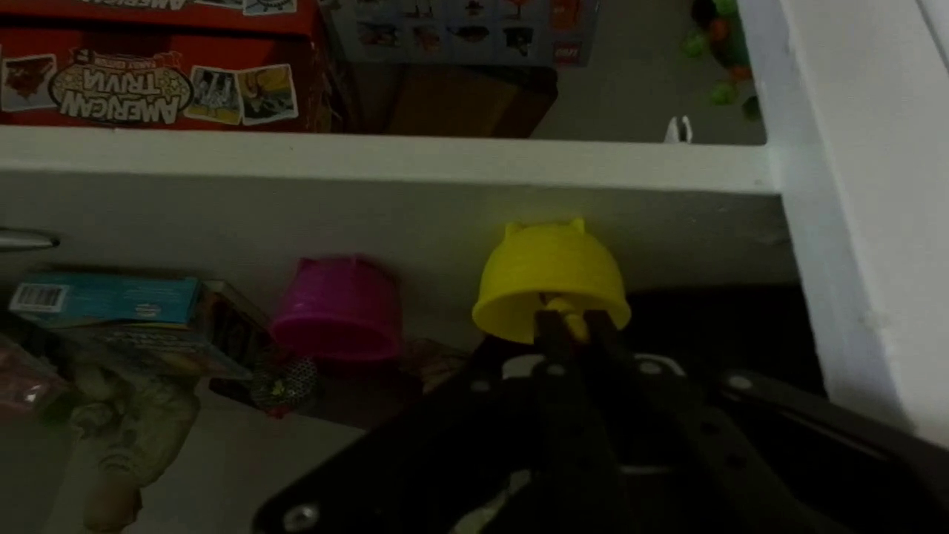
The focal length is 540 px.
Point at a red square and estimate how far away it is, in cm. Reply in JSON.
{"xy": [564, 53], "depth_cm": 41.1}
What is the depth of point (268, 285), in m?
0.276
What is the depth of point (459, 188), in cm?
19.8
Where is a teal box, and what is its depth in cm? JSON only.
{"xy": [118, 297], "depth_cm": 25.1}
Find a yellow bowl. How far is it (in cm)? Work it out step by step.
Location: (548, 259)
Opposite edges: (479, 287), (621, 276)
Apparent span = √((621 - 479)² + (287 - 276)²) = 142 px
Physical span ≈ 5.3 cm
Distance from the camera = focal length × physical span / apparent span = 540 × 5.3 / 142 = 20.2 cm
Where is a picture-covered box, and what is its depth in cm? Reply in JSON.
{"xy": [460, 33], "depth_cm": 40.0}
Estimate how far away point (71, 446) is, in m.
0.541
